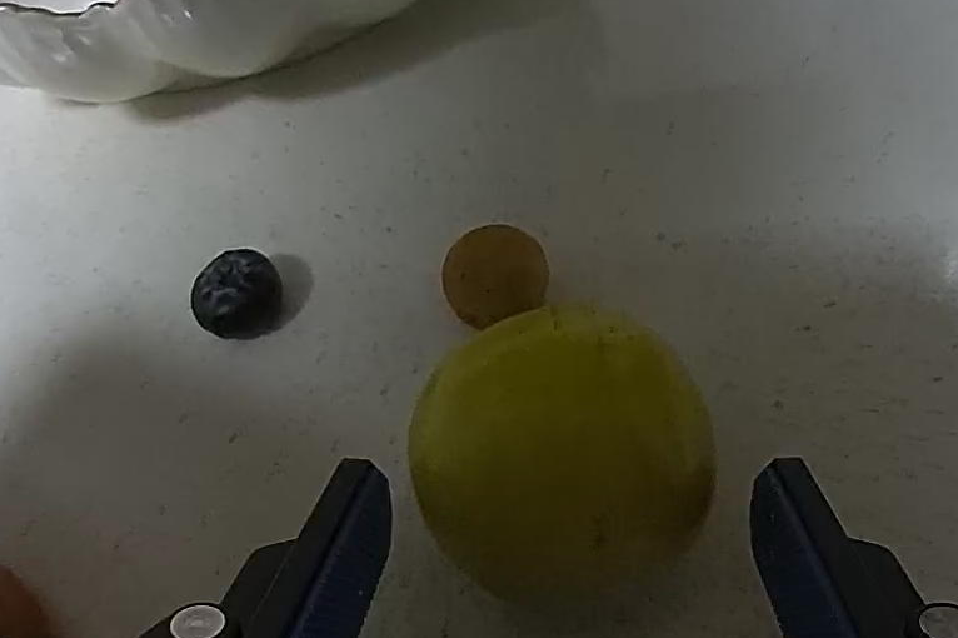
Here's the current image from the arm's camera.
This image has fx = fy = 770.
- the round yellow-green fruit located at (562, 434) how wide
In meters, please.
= 0.044
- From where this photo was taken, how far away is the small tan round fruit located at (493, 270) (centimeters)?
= 15.6
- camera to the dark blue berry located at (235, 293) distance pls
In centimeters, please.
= 16.0
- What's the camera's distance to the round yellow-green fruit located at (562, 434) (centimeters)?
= 10.3
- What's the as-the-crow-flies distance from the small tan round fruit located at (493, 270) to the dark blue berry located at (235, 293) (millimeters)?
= 59
